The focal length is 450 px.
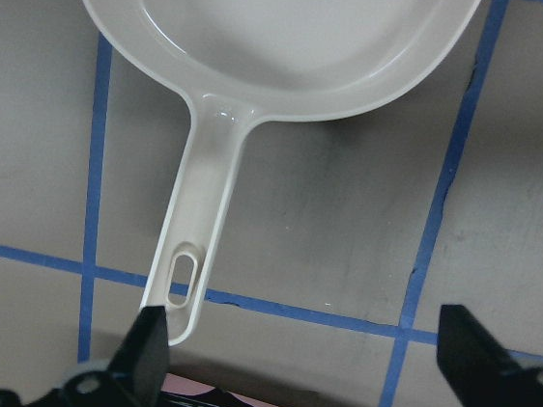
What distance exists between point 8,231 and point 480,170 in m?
0.317

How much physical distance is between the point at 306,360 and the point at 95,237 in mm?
170

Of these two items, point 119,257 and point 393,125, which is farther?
point 119,257

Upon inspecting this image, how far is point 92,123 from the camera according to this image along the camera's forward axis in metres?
0.283

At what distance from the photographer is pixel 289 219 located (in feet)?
0.961

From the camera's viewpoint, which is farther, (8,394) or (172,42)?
(172,42)

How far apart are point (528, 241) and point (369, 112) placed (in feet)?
0.431

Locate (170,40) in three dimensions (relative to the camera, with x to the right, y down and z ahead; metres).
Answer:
(-0.058, -0.094, 0.260)

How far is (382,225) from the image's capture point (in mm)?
289

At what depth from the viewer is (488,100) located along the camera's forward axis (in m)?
0.263

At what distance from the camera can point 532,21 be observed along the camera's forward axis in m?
0.250

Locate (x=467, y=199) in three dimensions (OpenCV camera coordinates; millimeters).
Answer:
(121, -3, 280)

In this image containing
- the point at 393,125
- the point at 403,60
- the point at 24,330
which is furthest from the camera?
the point at 24,330

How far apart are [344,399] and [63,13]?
1.037 feet

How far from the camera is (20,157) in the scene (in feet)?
0.974

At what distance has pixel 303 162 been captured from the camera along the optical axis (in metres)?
0.281

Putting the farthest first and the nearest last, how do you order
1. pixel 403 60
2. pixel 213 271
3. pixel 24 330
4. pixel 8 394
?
pixel 24 330
pixel 213 271
pixel 403 60
pixel 8 394

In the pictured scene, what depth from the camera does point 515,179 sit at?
0.275 meters

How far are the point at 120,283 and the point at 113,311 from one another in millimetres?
24

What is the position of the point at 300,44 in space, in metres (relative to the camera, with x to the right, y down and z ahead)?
(0.017, -0.092, 0.260)

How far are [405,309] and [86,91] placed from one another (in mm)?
249

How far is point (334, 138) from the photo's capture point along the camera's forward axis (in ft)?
0.903

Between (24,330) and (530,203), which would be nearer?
(530,203)
